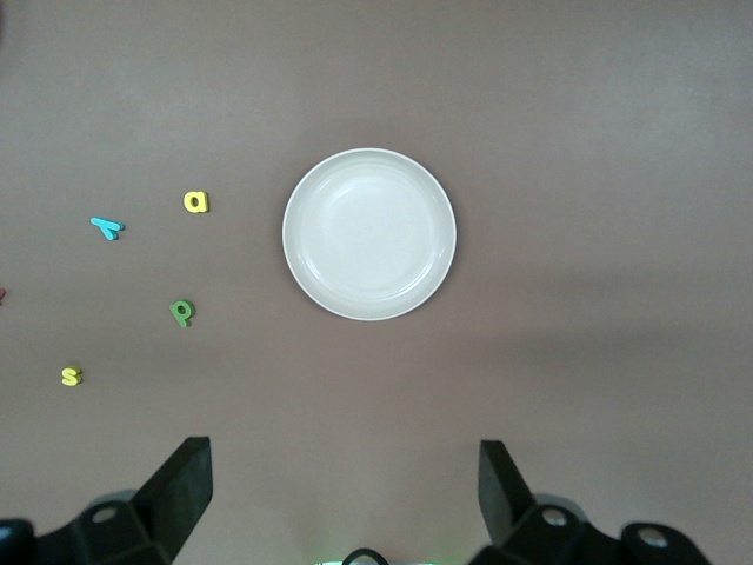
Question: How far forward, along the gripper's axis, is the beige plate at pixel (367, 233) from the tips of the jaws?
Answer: 388mm or so.

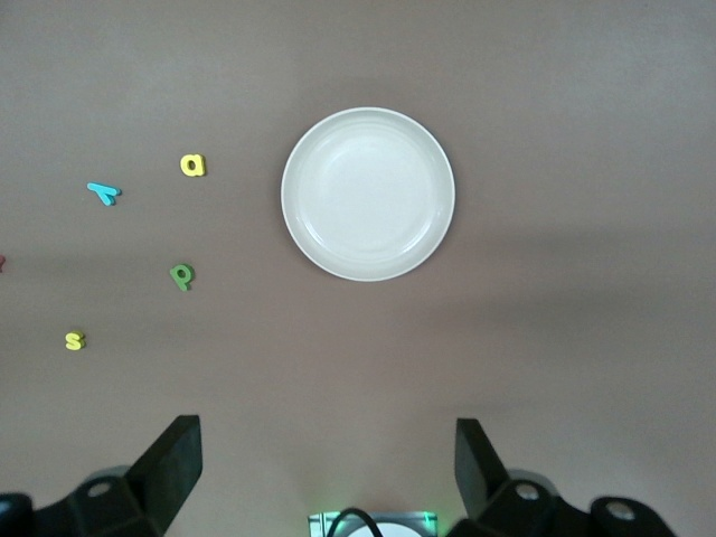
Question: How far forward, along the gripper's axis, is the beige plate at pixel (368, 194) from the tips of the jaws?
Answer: 365mm or so.

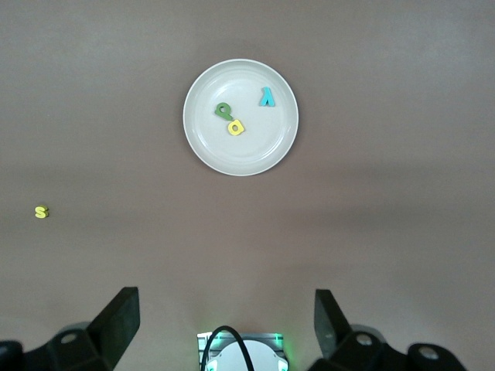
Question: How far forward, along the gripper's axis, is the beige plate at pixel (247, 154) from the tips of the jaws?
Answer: 400mm or so.

